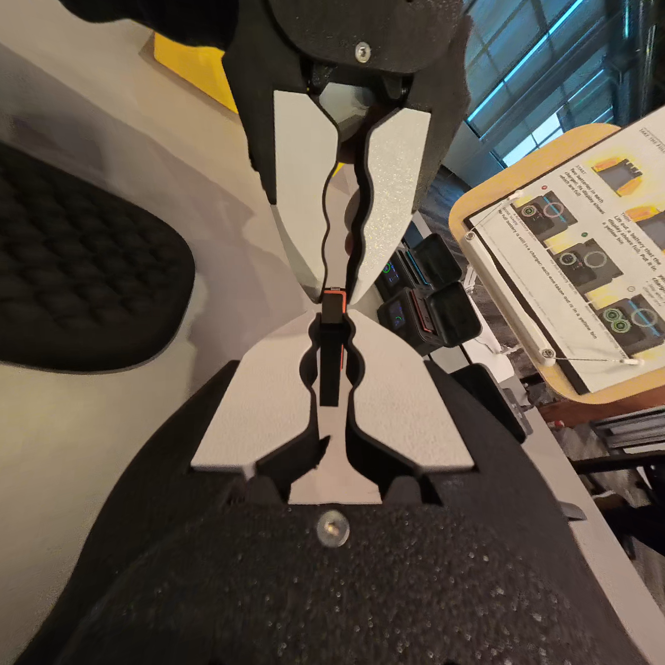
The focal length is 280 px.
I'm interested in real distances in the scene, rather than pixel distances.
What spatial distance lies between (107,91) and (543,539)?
0.422 m

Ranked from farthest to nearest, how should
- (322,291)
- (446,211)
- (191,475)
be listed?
1. (446,211)
2. (322,291)
3. (191,475)

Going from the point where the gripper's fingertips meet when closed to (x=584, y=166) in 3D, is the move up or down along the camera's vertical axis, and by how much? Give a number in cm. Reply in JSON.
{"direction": "up", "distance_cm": 21.6}

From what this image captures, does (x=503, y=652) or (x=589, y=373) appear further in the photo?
(x=589, y=373)

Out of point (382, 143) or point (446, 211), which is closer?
point (382, 143)

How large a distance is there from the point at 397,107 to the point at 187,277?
16.6 centimetres

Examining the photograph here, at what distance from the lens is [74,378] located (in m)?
0.149

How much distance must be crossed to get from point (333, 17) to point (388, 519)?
0.502 ft

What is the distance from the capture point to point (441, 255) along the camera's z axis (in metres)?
0.375

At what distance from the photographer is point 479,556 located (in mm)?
46

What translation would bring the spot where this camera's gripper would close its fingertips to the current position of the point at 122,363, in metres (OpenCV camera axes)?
(-0.120, 0.026, 0.016)

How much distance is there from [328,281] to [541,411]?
2733 mm

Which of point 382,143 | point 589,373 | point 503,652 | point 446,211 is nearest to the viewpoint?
point 503,652

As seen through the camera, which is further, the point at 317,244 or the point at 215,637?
the point at 317,244

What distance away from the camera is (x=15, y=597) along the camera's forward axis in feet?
0.352

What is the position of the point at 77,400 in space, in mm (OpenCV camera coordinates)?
(-133, 35, 145)

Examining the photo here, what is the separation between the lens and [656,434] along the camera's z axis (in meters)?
3.003

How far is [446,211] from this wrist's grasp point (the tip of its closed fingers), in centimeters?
439.2

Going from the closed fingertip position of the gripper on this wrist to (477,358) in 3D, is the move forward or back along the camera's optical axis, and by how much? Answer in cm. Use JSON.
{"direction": "forward", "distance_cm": 32.3}

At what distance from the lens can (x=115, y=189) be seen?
0.218m

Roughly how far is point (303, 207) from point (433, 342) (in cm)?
22.6

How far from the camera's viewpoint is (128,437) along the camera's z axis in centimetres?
15.1

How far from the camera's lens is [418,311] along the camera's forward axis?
0.312 metres

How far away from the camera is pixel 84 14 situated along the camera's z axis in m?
0.139

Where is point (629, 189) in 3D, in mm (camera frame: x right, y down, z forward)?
(378, -182, 354)

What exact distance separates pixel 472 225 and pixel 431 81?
1.167 ft

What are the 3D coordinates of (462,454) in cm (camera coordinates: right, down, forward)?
(3.1, 2.9, 6.6)
